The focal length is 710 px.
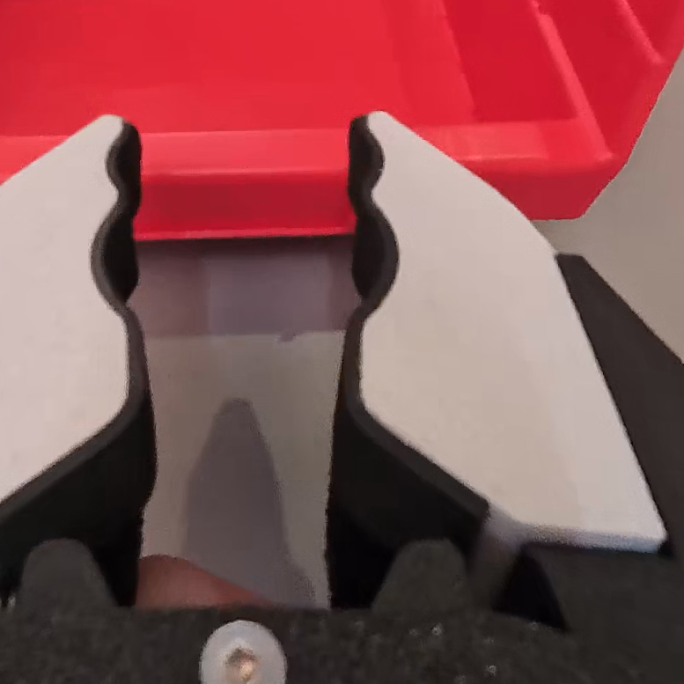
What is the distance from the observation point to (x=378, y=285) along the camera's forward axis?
94 mm

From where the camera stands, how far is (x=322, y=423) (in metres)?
0.20

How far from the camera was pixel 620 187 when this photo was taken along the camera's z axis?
0.24 m

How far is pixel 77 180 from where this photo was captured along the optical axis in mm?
99

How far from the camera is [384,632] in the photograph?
0.06m
